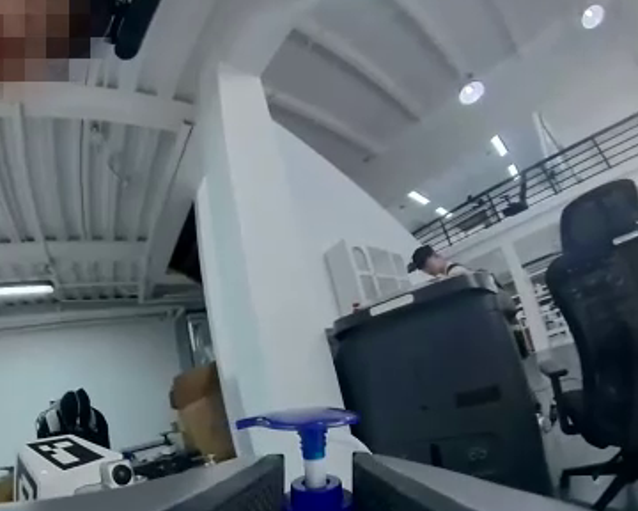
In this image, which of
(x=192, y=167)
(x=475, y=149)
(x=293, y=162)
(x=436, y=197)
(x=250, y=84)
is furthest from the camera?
(x=436, y=197)

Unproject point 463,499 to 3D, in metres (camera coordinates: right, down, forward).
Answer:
(0.042, 0.065, 0.049)

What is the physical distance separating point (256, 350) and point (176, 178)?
160.3 cm

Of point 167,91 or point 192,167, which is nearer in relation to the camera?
point 167,91

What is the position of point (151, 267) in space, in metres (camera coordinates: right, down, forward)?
(-1.846, 0.056, 2.712)

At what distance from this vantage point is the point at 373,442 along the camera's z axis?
686 millimetres

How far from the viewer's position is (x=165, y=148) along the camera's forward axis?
1.795m

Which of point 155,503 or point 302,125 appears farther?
point 302,125

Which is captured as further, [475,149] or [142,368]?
[475,149]

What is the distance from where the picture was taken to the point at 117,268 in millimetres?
2814

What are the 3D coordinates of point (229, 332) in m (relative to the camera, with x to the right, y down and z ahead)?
(-0.285, 0.235, 0.795)

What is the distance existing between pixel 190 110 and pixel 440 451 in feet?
6.778

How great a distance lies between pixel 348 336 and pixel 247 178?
629 mm

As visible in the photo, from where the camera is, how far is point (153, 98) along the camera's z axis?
1.422 meters

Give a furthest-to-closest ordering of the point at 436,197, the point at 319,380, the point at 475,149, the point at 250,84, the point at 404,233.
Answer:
1. the point at 436,197
2. the point at 475,149
3. the point at 404,233
4. the point at 250,84
5. the point at 319,380

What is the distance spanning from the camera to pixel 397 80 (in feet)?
16.147

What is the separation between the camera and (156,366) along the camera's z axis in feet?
10.150

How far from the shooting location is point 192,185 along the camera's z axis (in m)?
1.893

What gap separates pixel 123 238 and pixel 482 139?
6270mm

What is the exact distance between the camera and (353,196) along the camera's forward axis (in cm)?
318.5

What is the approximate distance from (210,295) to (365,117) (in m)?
5.289

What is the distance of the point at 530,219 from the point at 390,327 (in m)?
5.089

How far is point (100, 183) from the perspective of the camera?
5.902 feet
